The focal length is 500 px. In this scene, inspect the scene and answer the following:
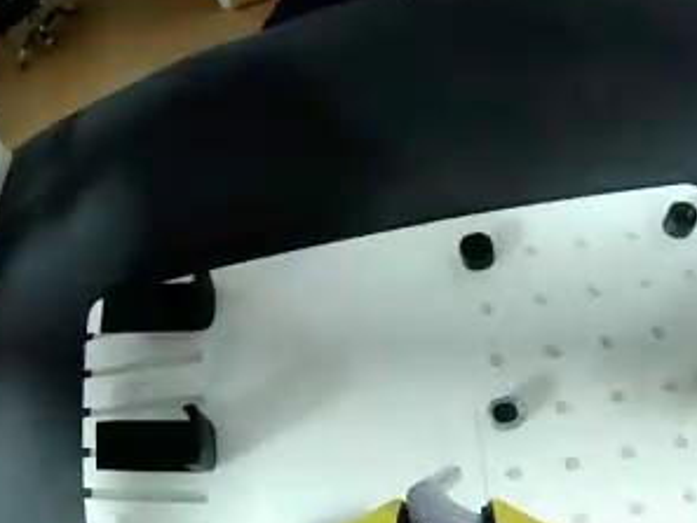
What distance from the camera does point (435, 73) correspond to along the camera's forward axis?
24.2cm

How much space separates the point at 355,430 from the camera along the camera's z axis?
0.17 m

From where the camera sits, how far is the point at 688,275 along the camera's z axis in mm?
153

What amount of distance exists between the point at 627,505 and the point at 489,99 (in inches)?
7.37

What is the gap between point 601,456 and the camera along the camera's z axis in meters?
0.14

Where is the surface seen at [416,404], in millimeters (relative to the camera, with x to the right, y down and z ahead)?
(23, 50, 168)

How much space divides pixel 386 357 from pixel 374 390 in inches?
0.50

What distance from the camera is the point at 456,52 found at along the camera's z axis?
245 millimetres

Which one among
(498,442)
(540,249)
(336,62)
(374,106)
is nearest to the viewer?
(498,442)

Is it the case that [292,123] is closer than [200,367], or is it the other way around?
[200,367]

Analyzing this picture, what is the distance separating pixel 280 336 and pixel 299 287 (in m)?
0.02

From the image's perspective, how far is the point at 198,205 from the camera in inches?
10.05

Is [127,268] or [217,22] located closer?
[127,268]

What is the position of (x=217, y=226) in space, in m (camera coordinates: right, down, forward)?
(-0.066, -0.019, 0.244)

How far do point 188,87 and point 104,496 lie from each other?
246 millimetres

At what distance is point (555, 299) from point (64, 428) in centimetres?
25.4

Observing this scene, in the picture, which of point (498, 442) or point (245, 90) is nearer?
point (498, 442)

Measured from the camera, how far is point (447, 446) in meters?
0.16

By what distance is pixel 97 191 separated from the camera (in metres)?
0.30

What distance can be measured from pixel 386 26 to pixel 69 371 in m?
0.26

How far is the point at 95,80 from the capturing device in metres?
1.91

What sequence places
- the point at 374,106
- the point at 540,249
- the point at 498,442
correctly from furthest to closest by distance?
the point at 374,106
the point at 540,249
the point at 498,442

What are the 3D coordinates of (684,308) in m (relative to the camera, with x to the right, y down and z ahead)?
(0.120, 0.014, 0.149)
